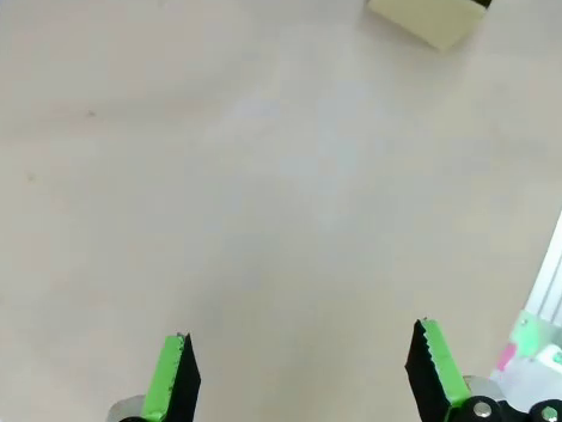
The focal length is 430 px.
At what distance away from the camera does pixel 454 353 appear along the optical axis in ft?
1.193

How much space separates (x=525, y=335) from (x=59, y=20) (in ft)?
2.169

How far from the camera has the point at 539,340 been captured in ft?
1.664

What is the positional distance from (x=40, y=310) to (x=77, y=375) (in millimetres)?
70

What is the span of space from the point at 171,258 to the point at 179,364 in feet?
0.789

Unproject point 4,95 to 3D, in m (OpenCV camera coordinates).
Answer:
(-0.261, -0.114, 0.344)

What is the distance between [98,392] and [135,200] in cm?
18.1

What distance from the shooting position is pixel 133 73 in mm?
350

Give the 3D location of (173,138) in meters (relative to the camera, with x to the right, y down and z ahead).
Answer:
(-0.089, -0.062, 0.352)

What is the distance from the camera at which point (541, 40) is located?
368 mm

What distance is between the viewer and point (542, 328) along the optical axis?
508 millimetres

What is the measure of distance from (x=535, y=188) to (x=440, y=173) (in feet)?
0.341

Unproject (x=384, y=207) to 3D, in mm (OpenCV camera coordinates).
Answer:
(87, -4, 360)

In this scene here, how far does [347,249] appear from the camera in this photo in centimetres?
35.9

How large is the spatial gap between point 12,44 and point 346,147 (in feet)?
1.092

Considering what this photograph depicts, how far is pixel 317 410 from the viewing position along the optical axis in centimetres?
35.8

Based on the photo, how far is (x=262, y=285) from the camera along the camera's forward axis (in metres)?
0.356

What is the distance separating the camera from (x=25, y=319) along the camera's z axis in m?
0.347
